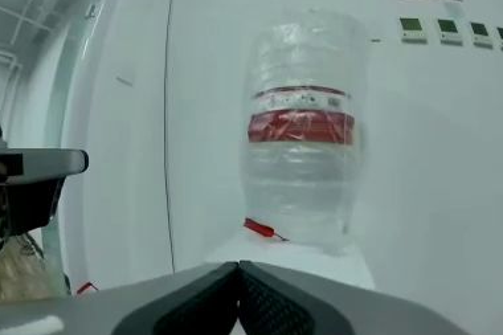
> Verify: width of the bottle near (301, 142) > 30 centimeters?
Nope
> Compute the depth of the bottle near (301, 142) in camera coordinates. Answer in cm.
33.6
